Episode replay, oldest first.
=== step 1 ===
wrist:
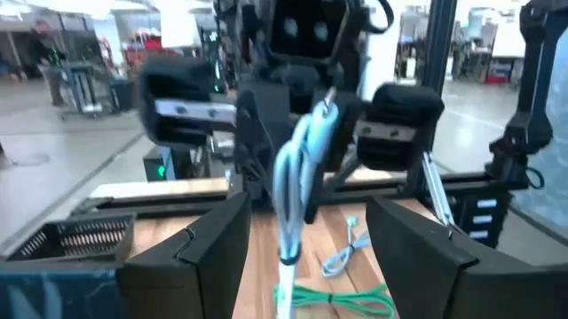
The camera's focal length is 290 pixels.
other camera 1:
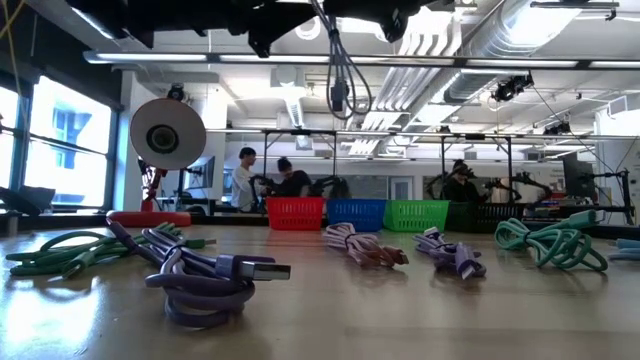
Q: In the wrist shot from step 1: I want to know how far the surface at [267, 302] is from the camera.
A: Roughly 40.1 cm
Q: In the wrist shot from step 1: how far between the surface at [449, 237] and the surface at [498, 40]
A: Roughly 579.4 cm
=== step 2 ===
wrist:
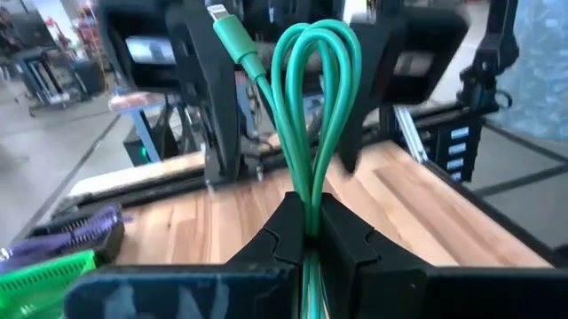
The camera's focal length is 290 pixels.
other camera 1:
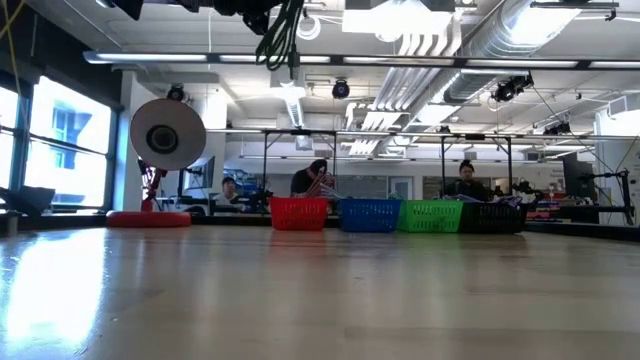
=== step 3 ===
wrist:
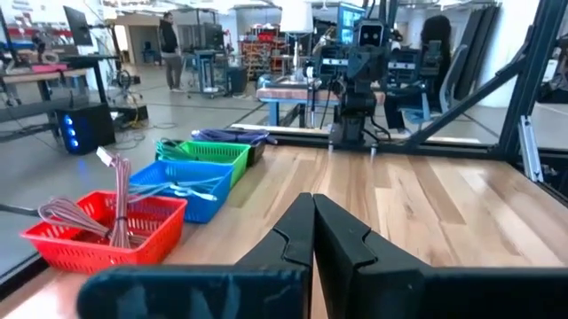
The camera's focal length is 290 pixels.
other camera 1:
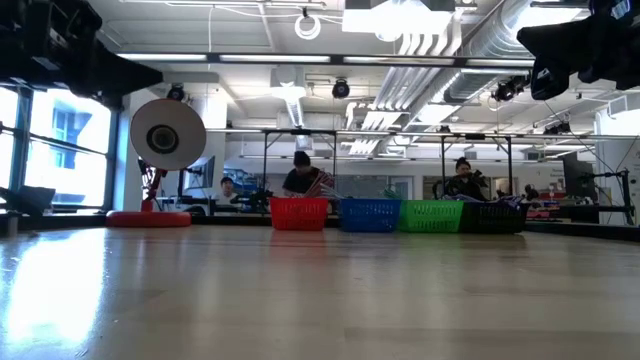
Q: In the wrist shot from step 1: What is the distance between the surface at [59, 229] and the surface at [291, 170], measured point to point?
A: Roughly 56.9 cm
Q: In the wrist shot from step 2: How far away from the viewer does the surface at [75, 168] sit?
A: Roughly 286.3 cm
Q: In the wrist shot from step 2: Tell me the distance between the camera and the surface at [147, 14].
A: Roughly 13.9 cm
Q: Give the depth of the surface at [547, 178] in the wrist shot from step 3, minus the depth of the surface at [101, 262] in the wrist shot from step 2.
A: 24.6 cm
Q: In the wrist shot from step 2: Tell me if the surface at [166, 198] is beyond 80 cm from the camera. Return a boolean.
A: False
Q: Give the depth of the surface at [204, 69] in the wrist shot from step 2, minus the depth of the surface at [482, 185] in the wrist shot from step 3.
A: -45.0 cm
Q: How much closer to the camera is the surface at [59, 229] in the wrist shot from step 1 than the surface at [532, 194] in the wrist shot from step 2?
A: 117.9 cm
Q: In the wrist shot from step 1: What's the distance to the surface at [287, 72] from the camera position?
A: Roughly 18.1 cm
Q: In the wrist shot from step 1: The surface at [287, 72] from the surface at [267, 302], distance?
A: Roughly 33.7 cm
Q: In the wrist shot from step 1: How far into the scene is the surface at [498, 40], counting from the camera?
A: Roughly 443.9 cm
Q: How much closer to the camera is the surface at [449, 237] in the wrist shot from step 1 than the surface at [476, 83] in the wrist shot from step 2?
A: 61.1 cm
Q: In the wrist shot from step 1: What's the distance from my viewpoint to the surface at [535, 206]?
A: Roughly 229.0 cm
